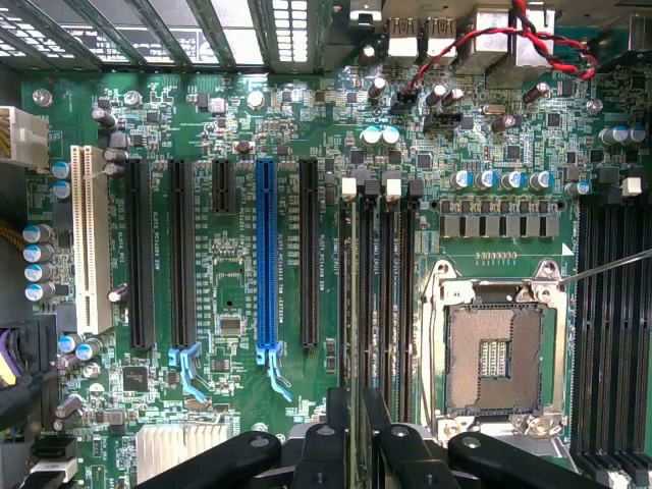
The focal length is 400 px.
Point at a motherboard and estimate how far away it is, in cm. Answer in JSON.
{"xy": [270, 239], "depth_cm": 19.1}
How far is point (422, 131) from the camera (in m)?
0.202
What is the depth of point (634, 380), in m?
0.213
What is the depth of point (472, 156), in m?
0.204
